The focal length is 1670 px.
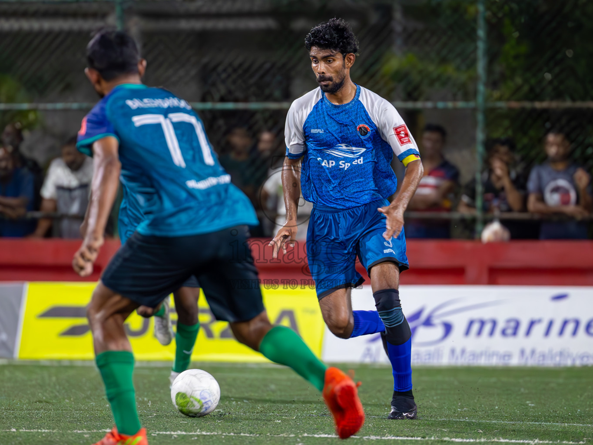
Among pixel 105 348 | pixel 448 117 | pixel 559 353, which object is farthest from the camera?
pixel 448 117

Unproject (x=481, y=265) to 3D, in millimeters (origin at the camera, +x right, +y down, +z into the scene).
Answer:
(2207, 517, 19954)

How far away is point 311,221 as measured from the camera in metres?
11.7

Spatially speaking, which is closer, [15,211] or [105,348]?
[105,348]

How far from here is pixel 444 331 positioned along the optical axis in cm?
1870

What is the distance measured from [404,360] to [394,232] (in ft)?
3.38

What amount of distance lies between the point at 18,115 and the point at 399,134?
42.3ft

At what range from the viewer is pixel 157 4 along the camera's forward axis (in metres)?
22.9

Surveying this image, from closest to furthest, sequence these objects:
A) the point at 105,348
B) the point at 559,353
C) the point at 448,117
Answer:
1. the point at 105,348
2. the point at 559,353
3. the point at 448,117

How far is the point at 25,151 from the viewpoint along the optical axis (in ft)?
76.8

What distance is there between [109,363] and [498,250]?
12513mm

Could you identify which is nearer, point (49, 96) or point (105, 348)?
point (105, 348)

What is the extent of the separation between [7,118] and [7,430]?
45.4 feet

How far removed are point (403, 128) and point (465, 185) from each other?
982 cm

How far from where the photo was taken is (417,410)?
11430 millimetres

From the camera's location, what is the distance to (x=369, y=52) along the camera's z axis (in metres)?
21.4

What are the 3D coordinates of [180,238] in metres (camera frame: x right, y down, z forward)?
(-0.54, 0.08, 7.77)

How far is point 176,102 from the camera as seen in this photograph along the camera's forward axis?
26.8 feet

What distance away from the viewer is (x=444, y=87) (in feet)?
69.9

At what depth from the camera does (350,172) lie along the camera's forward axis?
11.4 m

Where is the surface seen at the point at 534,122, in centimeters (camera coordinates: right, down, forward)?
(293, -123, 2053)

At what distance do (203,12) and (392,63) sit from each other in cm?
379
